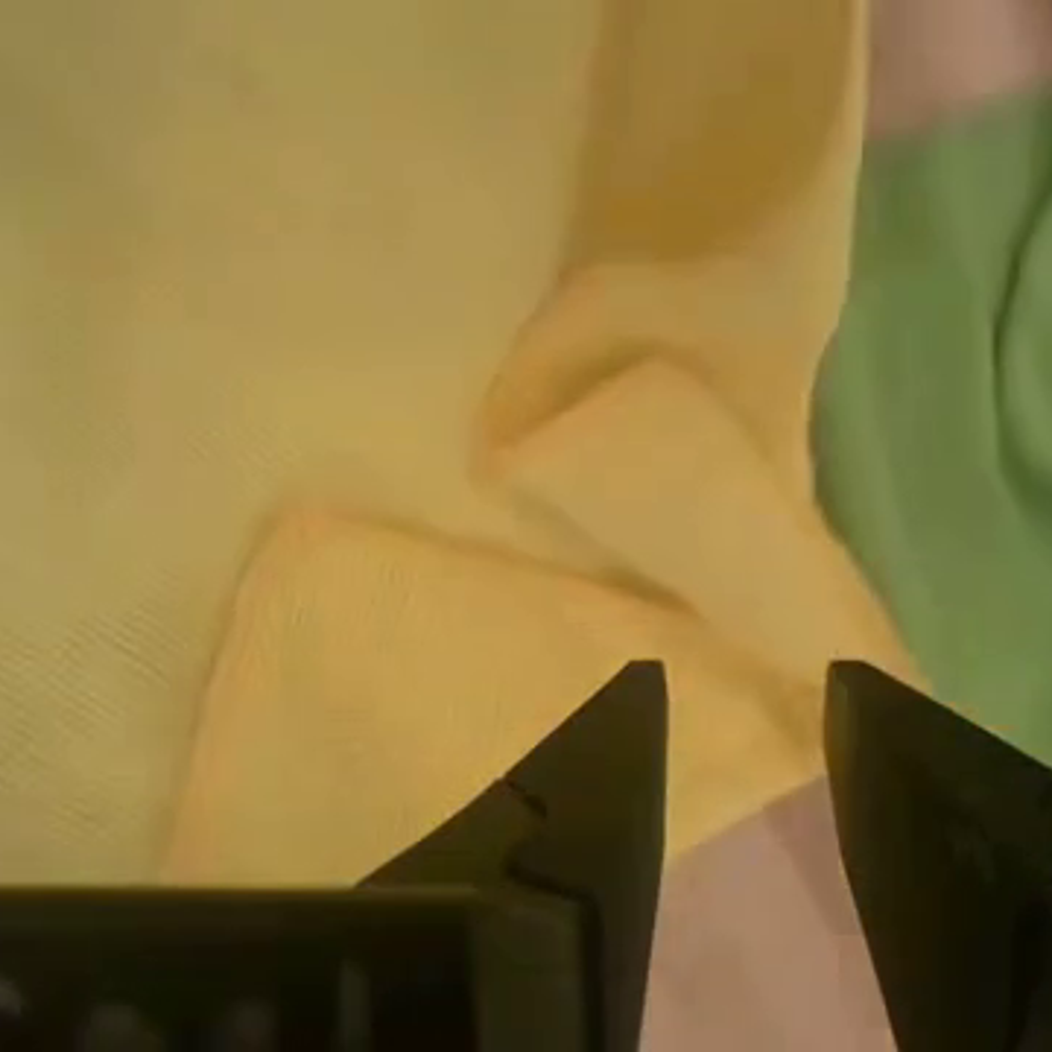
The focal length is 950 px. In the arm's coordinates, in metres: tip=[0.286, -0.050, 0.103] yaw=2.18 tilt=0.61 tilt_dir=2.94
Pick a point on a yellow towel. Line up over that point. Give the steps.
Yellow towel: pixel (390, 632)
Where the gripper would land: (472, 634)
Gap right in the picture ≈ -0.018 m
Gap up in the picture ≈ 0.000 m
Picture right, in the arm's axes = (cos(yaw), sin(yaw)) = (cos(2.18), sin(2.18)) = (-0.572, 0.820)
Picture up, in the arm's axes = (-sin(yaw), cos(yaw)) = (-0.820, -0.572)
Move = gap right · picture right + gap up · picture up = -0.018 · (-0.572, 0.820) + 0.000 · (-0.820, -0.572) = (0.010, -0.015) m
Goal = tip + move = (0.286, -0.050) + (0.010, -0.015) = (0.296, -0.065) m
Length of the move = √(0.010² + (-0.015)²) = 0.018 m
Lined up before the move (within 0.02 m)? 0.018 < 0.02, so yes
